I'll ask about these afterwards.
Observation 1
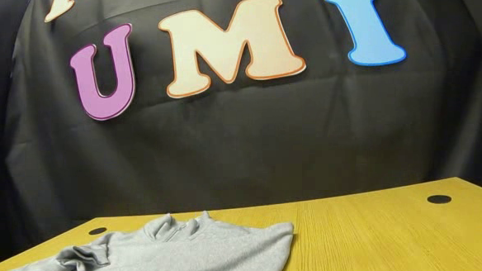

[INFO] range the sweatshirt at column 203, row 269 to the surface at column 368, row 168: 50cm
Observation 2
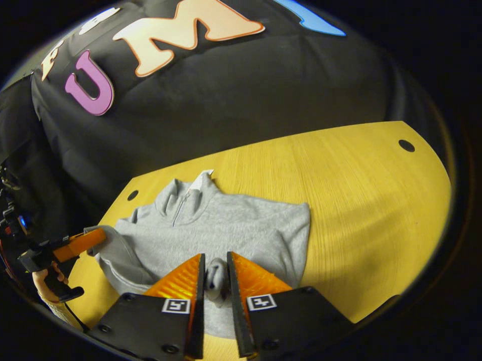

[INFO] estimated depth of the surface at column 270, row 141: 45cm
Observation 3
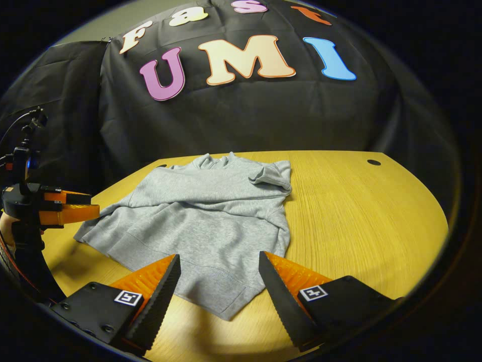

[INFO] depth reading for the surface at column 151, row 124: 72cm
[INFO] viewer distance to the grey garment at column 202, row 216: 27cm
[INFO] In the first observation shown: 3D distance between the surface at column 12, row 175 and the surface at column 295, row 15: 120cm
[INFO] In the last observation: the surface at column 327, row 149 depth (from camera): 60cm
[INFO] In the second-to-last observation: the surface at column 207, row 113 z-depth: 40cm
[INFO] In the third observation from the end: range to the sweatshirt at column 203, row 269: 32cm
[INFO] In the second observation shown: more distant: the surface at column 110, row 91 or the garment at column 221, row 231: The surface at column 110, row 91
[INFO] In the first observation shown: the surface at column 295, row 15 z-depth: 65cm
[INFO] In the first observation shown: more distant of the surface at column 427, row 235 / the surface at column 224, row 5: The surface at column 224, row 5
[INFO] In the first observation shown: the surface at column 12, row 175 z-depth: 77cm
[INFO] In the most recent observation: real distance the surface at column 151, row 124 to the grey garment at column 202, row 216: 74cm
